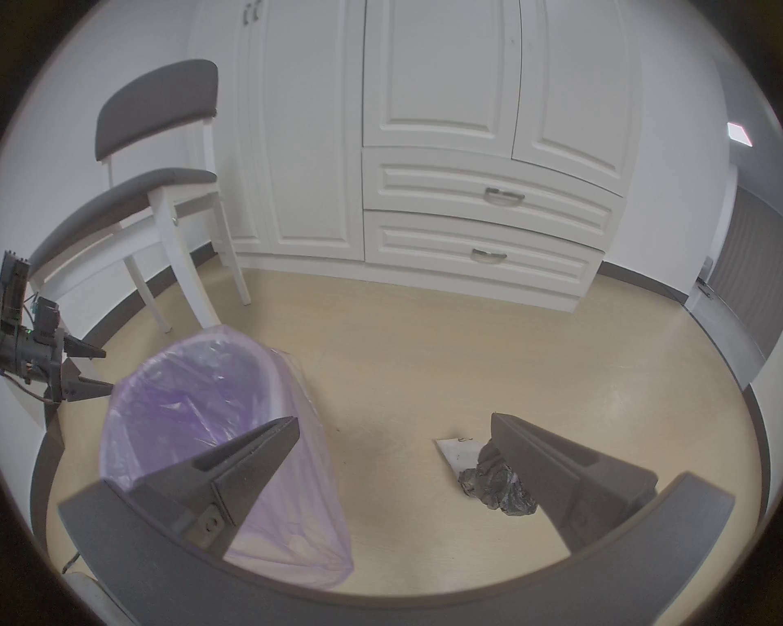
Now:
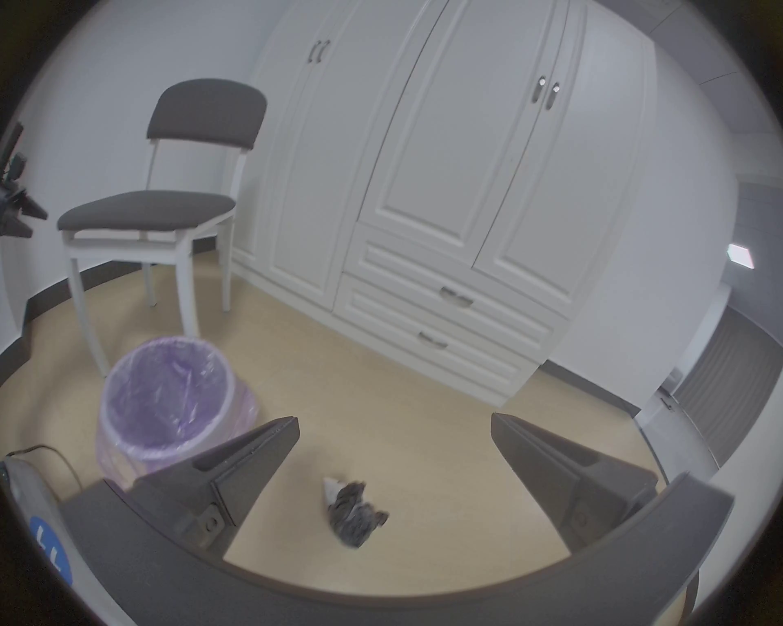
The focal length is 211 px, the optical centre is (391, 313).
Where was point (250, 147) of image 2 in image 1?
[212, 114]
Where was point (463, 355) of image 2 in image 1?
[525, 263]
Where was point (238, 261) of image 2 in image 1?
[243, 252]
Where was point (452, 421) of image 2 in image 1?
[536, 338]
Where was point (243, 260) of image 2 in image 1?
[248, 249]
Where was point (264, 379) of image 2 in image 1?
[318, 356]
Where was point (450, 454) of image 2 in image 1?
[550, 372]
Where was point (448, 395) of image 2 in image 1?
[519, 313]
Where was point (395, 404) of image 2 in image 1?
[472, 336]
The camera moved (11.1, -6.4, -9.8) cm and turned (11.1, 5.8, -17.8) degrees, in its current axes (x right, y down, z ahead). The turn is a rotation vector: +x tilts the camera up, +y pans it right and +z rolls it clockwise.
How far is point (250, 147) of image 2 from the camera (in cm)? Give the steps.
Same point in image 1: (212, 114)
Lens distortion: too large to triangulate
Depth ≈ 45.6 cm
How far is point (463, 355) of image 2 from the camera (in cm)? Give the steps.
Same point in image 1: (525, 263)
Lens distortion: too large to triangulate
Depth ≈ 73.4 cm
